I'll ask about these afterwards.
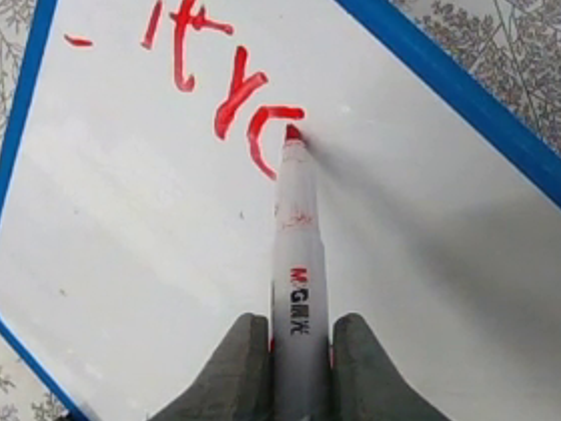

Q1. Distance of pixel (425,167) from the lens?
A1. around 0.168 metres

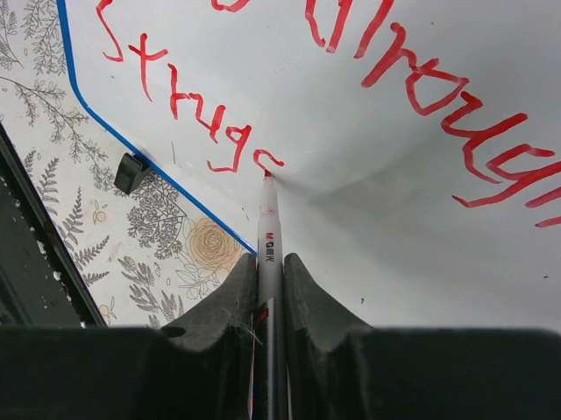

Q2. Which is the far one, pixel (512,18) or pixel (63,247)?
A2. pixel (63,247)

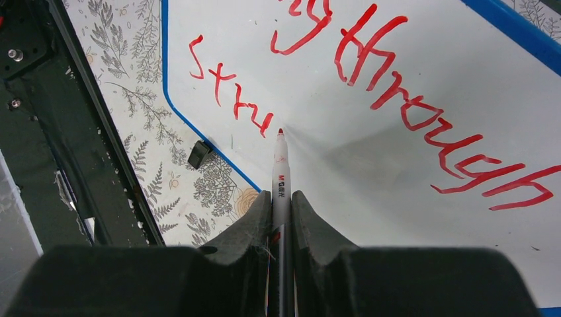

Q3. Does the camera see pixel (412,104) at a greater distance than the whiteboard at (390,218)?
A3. no

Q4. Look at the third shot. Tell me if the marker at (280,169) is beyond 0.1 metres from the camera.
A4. yes

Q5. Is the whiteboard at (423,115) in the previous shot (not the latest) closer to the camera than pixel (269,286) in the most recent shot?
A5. no

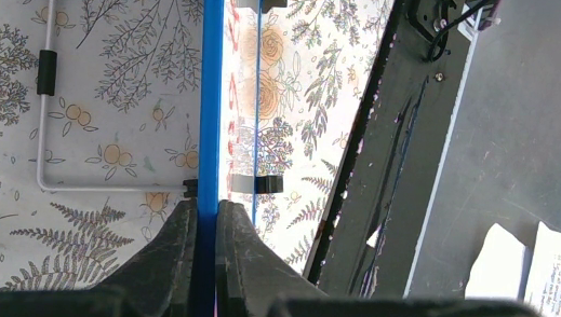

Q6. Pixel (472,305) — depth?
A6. around 0.036 metres

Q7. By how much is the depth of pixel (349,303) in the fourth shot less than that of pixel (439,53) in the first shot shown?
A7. 0.127 metres

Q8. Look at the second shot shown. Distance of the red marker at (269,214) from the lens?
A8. around 0.161 metres

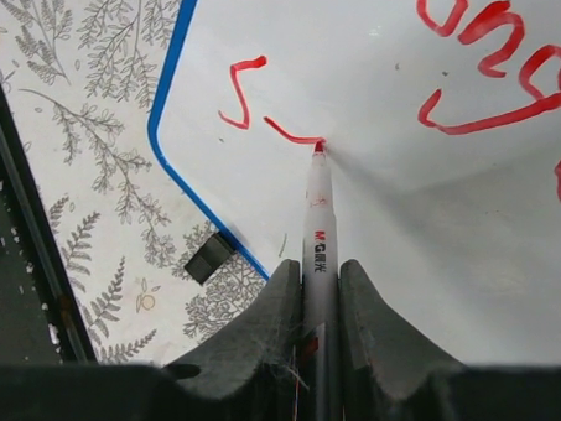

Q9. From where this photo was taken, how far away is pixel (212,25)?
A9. around 0.194 metres

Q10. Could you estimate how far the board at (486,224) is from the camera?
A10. around 0.159 metres

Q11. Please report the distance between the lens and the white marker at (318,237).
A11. around 0.151 metres

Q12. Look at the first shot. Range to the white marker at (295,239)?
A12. around 0.158 metres

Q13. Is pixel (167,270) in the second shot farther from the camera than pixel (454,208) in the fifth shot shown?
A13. yes

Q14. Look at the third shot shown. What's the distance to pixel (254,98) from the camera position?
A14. around 0.197 metres

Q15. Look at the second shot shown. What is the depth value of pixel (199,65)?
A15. around 0.169 metres

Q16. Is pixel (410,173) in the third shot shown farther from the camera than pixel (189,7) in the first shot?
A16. no

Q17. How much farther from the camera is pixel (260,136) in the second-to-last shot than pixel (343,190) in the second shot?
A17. 0.205 metres

